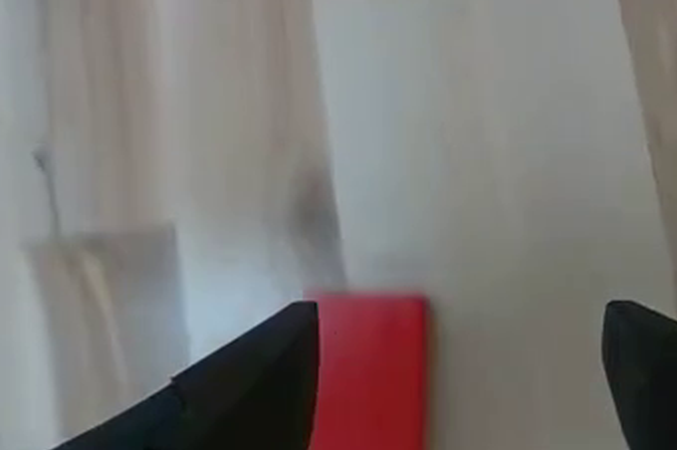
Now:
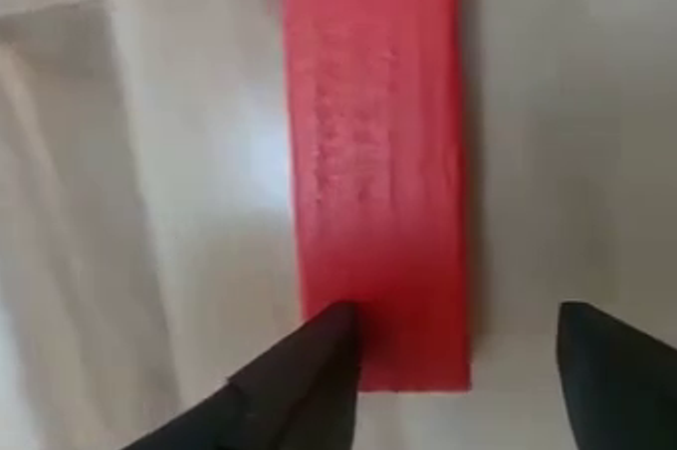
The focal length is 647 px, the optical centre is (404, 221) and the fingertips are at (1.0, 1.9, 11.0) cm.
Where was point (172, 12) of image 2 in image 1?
[223, 234]
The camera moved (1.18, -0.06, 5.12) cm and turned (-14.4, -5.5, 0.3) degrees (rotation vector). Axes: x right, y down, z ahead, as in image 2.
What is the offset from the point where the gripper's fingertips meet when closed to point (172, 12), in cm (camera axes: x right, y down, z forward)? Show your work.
Match in image 1: (223, 234)
Lens distortion: small
Without the rotation = (223, 234) rotated by (14.4, 5.5, -0.3) degrees = (284, 71)
Shift in x = 284 - 172 = 112 px
Pixels from centre = 284 - 404 = -120 px
Depth = (focal length × move right - pixels from centre × move ahead) / shift = (647 × 1.18 - (-120) × 5.12) / 112 = (763.46 - (-614.4)) / 112 = 1377.86 / 112 = 12.3 cm
Right of the camera = (x - centre x) × depth / focal length = (172 - 404) × 12.3 / 647 = -4.4 cm
Down from the camera = (y - centre y) × depth / focal length = (12 - 221) × 12.3 / 647 = -4.0 cm
Offset = (right, down, depth) - fingertips = (-4.4, -4.0, 12.3) - (1.0, 1.9, 11.0) = (-5.4, -5.9, 1.3) cm
Between the fingers? no
